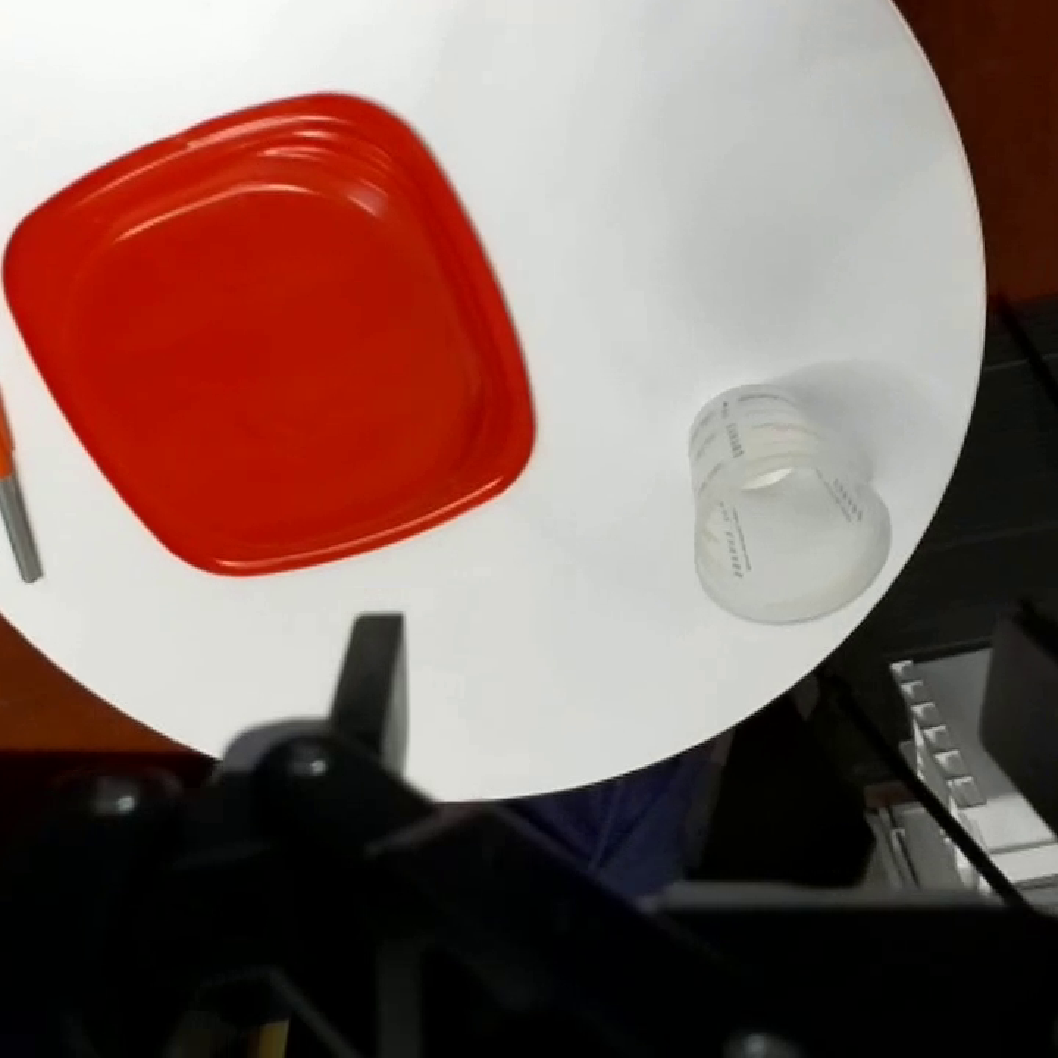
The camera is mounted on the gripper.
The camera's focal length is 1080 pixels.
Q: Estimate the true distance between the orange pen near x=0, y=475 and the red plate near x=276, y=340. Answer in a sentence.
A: The actual distance between the orange pen and the red plate is close to 7.8 in.
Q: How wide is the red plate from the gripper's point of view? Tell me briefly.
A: Width-wise, the red plate comes in at 9.9 in.
